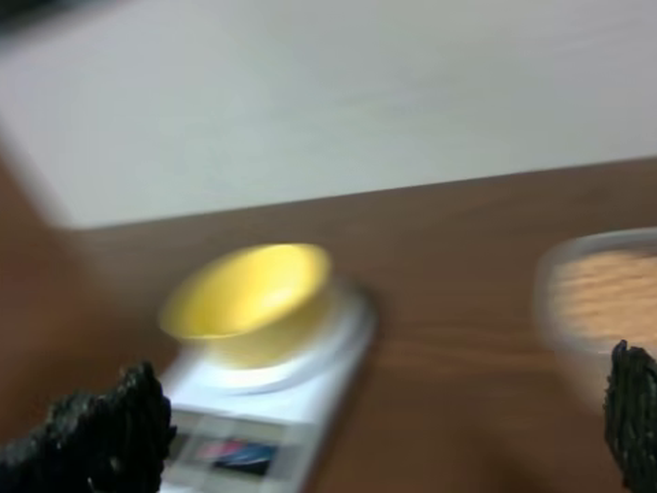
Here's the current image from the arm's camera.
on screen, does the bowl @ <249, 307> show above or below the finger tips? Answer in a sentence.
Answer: The bowl @ <249, 307> appears above the finger tips in the picture.
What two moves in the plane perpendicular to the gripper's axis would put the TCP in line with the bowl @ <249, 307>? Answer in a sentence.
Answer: The gripper should go 4.5 inches to the left and 5.8 inches down.
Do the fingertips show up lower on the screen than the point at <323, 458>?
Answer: No.
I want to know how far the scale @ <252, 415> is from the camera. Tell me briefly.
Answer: Somewhere near 12.6 inches.
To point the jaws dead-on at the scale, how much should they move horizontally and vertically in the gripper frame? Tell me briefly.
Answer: Approximately 3.5 inches to the left and 6.9 inches down.
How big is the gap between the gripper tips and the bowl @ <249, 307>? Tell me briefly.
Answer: 13.0 inches from the fingertips.
